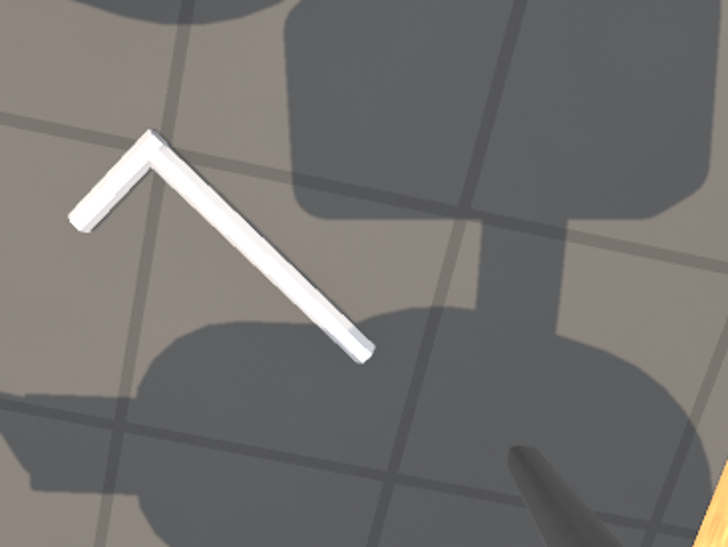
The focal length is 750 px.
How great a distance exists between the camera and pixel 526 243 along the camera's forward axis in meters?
0.15

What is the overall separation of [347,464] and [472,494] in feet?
0.09

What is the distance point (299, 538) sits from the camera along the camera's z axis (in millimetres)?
161

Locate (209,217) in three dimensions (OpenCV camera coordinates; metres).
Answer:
(-0.029, -0.010, 0.136)

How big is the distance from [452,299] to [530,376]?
0.02 meters

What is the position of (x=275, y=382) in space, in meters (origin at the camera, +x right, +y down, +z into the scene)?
(-0.018, 0.022, 0.151)

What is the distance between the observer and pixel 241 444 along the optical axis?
0.15 meters

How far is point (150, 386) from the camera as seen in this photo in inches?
5.85

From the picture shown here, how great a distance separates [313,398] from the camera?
6.00 inches

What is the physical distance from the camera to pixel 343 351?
15.0 cm

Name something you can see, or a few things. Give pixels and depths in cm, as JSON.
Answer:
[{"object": "hex key", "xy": [225, 225], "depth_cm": 13.6}]

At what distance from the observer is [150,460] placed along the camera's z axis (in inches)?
6.02

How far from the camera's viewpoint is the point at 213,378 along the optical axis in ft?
0.49
